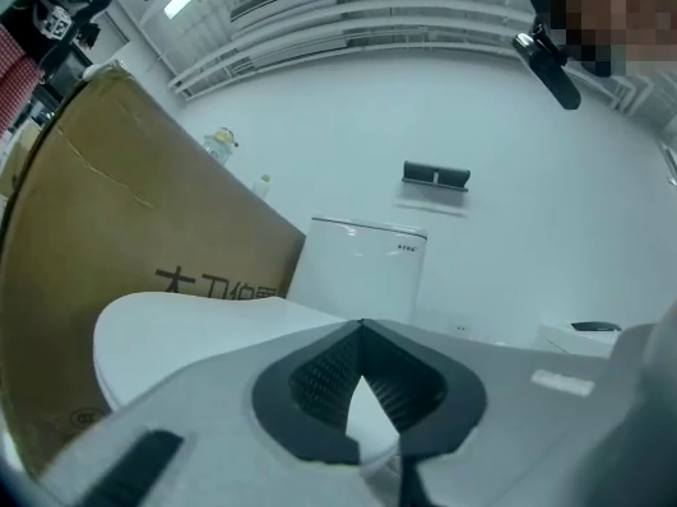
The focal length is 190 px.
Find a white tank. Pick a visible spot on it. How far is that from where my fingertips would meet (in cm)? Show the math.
Where the fingertips would meet: pixel (368, 316), depth ≈ 11.0 cm
White tank: pixel (356, 269), depth ≈ 51.4 cm
Forward = object depth − fingertip depth = 51.4 − 11.0 = 40.4 cm
Right of the fingertips ≈ -0.6 cm
Down from the fingertips ≈ 6.0 cm
Straight-line distance = √(forward² + right² + down²) = √(40.4² + (-0.6)² + 6.0²) = 40.8 cm
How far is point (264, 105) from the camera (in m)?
1.51
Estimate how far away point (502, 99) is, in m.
1.00
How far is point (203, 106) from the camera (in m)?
2.03
